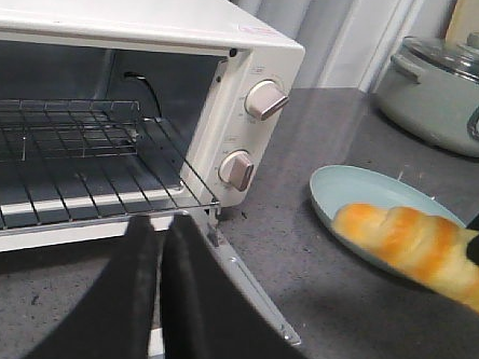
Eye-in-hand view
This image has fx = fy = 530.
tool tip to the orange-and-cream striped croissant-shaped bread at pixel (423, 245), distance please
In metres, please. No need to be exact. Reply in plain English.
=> The gap from the gripper tips to the orange-and-cream striped croissant-shaped bread at pixel (423, 245) is around 0.31 metres.
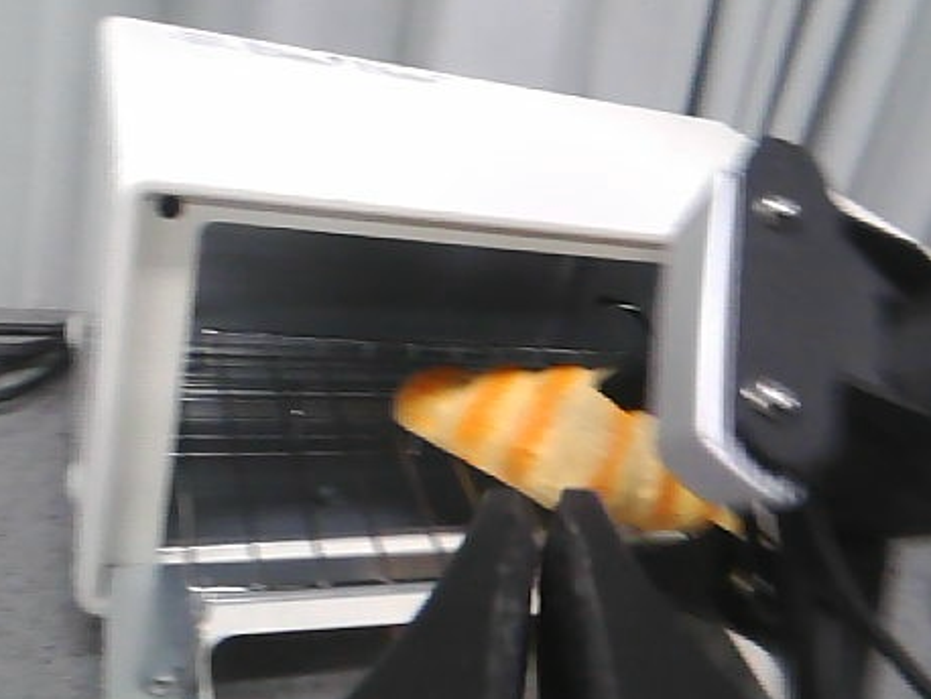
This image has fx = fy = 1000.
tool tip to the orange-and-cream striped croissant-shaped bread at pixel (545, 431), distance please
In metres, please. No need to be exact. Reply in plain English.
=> The gap from the gripper tips to the orange-and-cream striped croissant-shaped bread at pixel (545, 431) is around 0.30 metres.
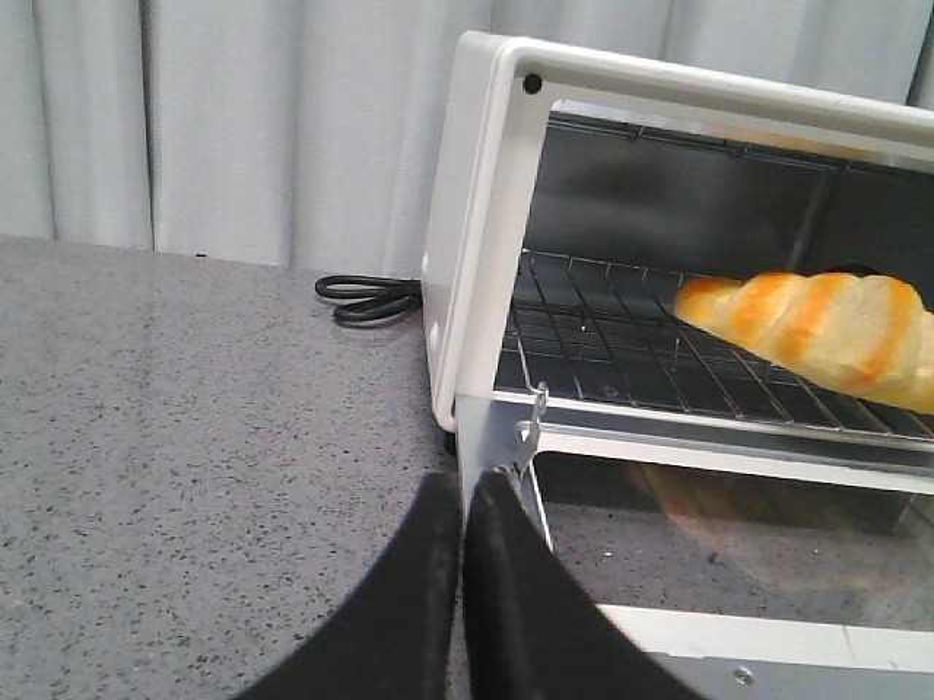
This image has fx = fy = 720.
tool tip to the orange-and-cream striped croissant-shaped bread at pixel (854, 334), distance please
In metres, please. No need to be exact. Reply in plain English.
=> The gap from the gripper tips to the orange-and-cream striped croissant-shaped bread at pixel (854, 334) is around 0.28 metres.
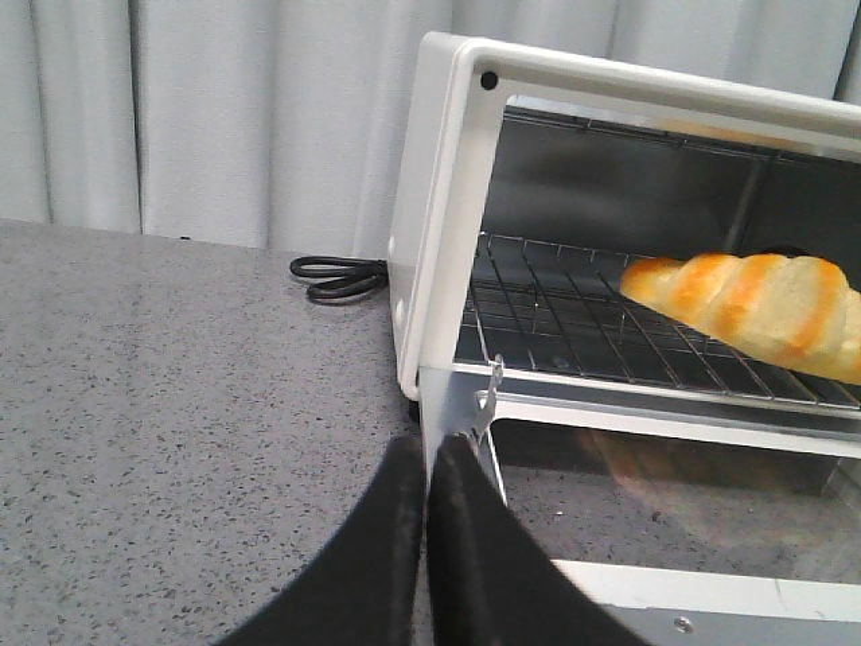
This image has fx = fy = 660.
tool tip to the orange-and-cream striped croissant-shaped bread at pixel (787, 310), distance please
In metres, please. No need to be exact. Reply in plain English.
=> The gap from the gripper tips to the orange-and-cream striped croissant-shaped bread at pixel (787, 310) is around 0.28 metres.
